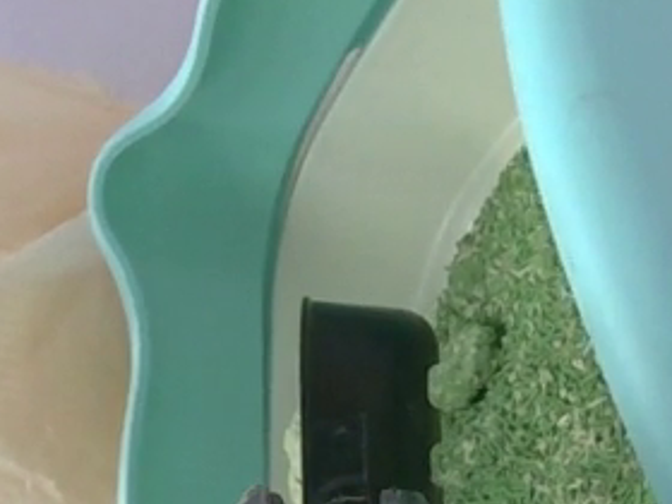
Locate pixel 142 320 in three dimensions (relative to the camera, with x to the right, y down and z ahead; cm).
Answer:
(-7.6, 2.8, 41.3)

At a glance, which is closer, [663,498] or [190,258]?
[663,498]

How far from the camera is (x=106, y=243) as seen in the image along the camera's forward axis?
0.42m

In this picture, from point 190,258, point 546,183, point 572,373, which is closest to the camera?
point 546,183

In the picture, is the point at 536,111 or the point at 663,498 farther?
the point at 536,111

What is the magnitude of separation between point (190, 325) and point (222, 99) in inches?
3.62

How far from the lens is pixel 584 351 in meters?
0.39

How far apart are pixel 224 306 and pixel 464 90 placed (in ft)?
0.45

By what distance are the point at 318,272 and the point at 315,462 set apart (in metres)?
0.30

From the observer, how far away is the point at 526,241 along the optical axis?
44.2 cm

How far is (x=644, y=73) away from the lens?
0.17 meters

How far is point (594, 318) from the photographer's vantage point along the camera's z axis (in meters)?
0.16

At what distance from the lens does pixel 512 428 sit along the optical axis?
1.384 ft

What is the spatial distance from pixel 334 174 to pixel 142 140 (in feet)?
0.32

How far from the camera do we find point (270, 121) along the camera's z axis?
0.45m

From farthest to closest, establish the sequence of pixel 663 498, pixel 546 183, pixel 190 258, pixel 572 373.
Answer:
1. pixel 190 258
2. pixel 572 373
3. pixel 546 183
4. pixel 663 498

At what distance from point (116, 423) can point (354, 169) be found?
0.518 feet

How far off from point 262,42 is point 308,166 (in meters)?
0.08

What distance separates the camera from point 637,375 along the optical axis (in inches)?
5.89

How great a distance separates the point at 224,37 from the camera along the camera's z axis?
1.294ft

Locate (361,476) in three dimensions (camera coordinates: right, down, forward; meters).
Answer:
(0.005, 0.041, 0.187)

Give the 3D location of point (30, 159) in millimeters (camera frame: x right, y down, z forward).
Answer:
(-136, -40, 475)

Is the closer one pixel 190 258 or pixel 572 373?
pixel 572 373
